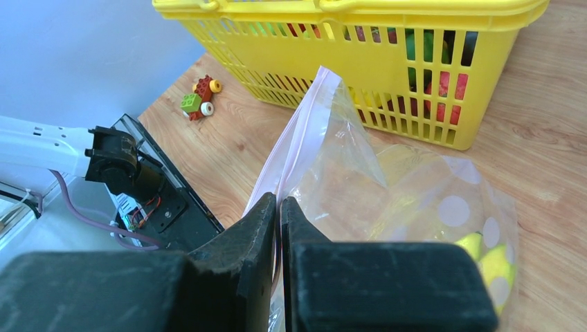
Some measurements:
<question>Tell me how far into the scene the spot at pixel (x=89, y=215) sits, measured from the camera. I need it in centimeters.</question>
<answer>62.0 centimeters</answer>
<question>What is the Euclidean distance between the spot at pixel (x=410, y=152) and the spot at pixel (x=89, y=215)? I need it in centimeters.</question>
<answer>63.8 centimeters</answer>
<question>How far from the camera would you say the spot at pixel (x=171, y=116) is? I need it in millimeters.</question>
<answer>683 millimeters</answer>
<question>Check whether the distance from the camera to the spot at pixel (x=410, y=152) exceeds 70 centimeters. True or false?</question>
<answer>false</answer>
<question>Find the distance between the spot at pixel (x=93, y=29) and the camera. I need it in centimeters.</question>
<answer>63.2 centimeters</answer>
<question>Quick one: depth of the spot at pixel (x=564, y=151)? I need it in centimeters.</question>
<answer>33.7 centimeters</answer>
